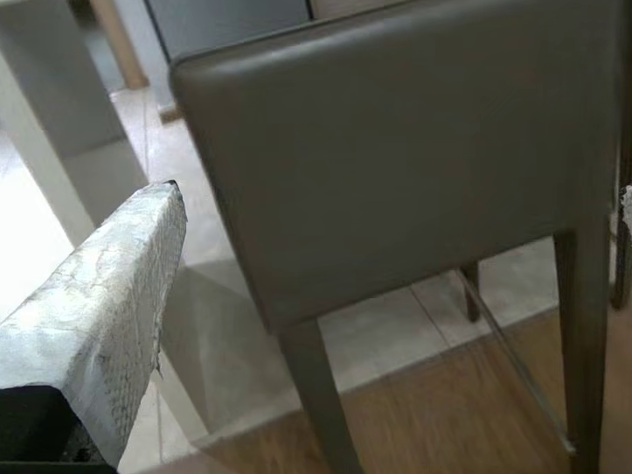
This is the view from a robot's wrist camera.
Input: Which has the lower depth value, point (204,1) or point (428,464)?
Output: point (428,464)
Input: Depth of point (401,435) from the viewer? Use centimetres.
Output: 102.1cm
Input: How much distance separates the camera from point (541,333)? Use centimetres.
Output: 112.7cm
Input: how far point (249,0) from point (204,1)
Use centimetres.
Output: 17.8cm
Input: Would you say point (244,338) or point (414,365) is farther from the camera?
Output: point (244,338)
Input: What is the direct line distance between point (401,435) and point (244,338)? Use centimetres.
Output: 44.9cm
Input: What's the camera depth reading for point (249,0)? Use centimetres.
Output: 228.7cm
